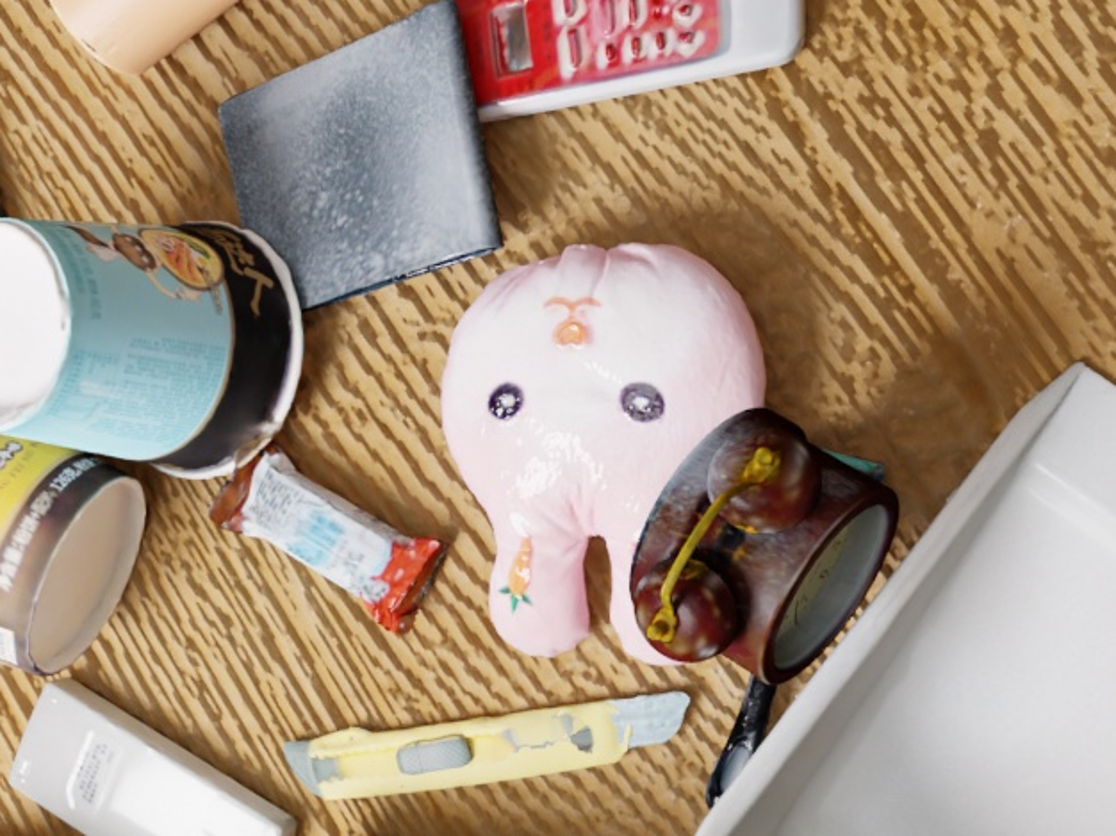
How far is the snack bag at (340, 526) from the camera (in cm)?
67.0
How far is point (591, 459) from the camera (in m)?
0.582
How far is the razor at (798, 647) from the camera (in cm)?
59.8
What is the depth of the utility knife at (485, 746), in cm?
65.7
